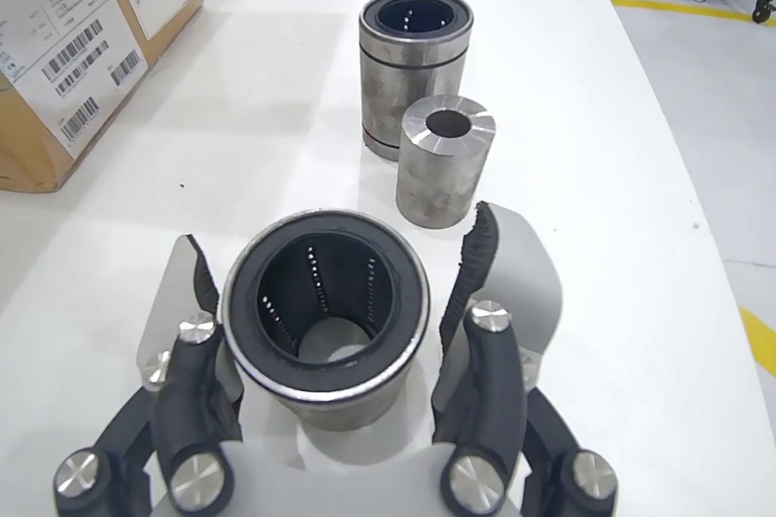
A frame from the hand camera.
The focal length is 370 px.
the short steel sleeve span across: 35 mm
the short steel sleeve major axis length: 61 mm
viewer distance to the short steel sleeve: 144 mm
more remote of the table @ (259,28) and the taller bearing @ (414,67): The table
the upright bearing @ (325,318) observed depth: 146 mm
